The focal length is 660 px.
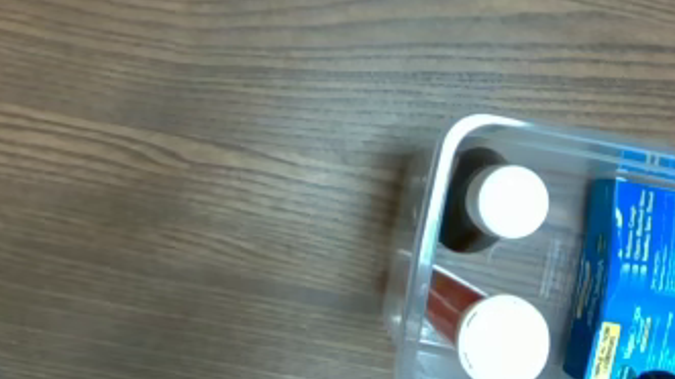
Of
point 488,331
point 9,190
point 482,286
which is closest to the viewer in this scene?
point 488,331

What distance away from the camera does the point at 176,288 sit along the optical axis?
368mm

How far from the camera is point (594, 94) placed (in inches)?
15.72

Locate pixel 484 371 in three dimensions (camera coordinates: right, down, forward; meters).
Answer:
(0.053, 0.066, 0.245)

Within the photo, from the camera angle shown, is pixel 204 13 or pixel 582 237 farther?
pixel 582 237

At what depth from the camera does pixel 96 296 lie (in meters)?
0.362

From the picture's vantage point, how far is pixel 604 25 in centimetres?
40.0

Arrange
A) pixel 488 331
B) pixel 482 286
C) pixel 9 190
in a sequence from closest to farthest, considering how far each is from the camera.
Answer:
pixel 488 331
pixel 9 190
pixel 482 286

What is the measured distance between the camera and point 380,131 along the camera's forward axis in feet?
1.254

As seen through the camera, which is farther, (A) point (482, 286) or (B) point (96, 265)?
(A) point (482, 286)

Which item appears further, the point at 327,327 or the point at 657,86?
the point at 657,86

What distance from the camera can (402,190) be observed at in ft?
1.260

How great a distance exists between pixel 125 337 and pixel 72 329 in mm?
29

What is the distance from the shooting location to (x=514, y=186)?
272 millimetres

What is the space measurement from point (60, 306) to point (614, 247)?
0.302 meters

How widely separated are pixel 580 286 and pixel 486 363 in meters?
0.165

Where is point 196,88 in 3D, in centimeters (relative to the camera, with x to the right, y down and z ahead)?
(-8.0, -5.7, 36.8)

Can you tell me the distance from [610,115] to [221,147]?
23.1cm

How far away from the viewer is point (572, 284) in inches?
15.48

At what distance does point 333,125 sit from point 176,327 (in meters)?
0.143

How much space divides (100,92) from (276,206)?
0.383ft

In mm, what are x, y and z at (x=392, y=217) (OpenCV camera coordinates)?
(31, 15, 383)

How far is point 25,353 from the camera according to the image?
1.172 feet
